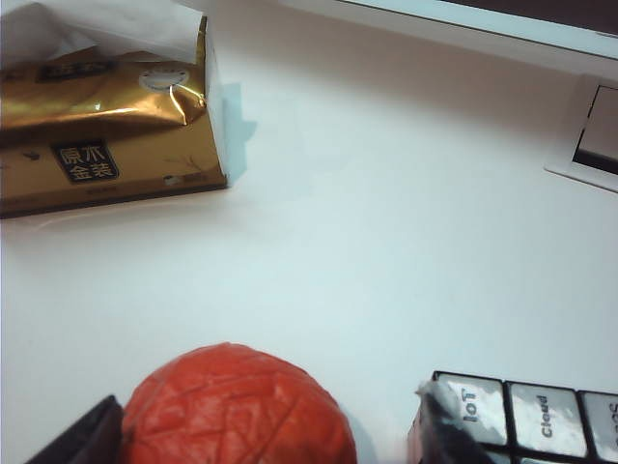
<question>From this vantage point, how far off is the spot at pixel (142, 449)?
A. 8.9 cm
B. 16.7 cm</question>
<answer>A</answer>
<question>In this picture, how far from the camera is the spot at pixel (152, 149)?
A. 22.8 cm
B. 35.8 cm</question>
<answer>A</answer>
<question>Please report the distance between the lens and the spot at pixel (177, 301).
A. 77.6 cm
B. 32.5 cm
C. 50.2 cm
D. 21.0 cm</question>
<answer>D</answer>
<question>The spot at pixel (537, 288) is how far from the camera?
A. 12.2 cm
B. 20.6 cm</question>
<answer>B</answer>
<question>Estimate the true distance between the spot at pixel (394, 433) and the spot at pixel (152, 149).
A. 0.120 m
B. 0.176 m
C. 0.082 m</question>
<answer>B</answer>
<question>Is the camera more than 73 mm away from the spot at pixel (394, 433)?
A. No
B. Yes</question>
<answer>B</answer>
